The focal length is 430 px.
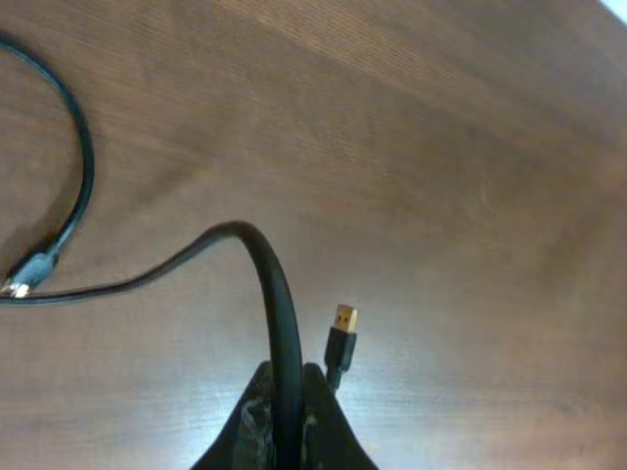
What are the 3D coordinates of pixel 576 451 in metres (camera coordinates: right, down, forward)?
(0.357, 0.293, 0.582)

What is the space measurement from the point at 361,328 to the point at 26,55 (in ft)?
0.920

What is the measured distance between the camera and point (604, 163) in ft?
1.503

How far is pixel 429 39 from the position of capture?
31.3 centimetres

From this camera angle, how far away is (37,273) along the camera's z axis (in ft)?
0.720

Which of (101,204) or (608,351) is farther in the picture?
(608,351)

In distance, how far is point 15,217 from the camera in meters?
0.212

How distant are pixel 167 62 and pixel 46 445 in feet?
0.771

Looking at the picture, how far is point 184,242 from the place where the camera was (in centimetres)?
25.8

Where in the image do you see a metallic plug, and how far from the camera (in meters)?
(32, 270), 0.218 meters

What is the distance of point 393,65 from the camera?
30.4 cm

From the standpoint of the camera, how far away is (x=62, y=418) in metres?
0.244

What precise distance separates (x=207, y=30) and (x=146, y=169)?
0.282ft

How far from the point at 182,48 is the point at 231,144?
0.059 meters

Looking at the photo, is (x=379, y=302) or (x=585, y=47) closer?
(x=379, y=302)

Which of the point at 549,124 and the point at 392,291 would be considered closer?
the point at 392,291

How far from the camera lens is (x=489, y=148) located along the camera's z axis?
0.369 meters

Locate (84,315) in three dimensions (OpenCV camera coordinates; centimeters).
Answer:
(-13.2, 4.6, 23.8)
